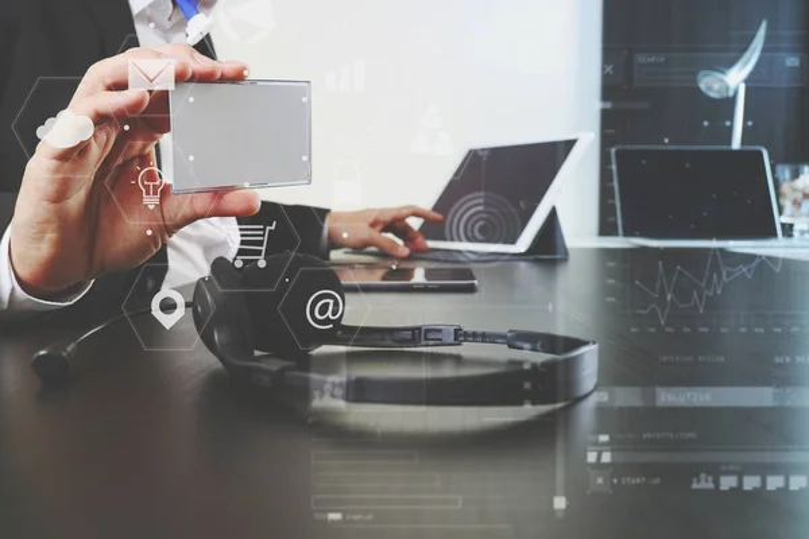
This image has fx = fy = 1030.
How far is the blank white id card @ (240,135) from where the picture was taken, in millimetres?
Maybe 594 mm.
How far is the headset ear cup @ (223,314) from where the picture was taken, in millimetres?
Maybe 607 mm.
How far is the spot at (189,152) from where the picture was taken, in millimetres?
Maybe 600 mm.
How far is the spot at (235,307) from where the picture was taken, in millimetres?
Maybe 612 mm.
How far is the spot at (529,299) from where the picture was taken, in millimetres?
Maybe 659 mm.
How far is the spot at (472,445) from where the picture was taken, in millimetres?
Maybe 554 mm.
